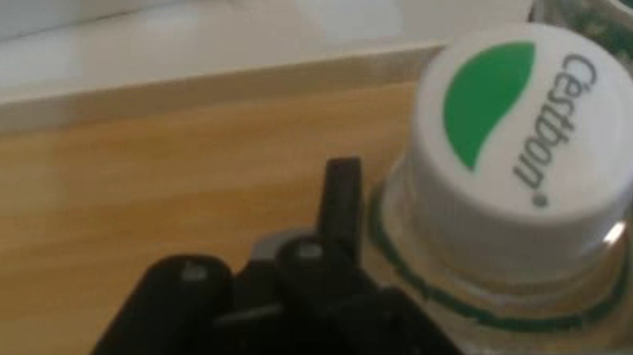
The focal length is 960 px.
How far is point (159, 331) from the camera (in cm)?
11.8
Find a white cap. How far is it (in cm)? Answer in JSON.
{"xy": [529, 141], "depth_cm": 14.1}
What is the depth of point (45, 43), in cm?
36.6
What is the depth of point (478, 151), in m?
0.141
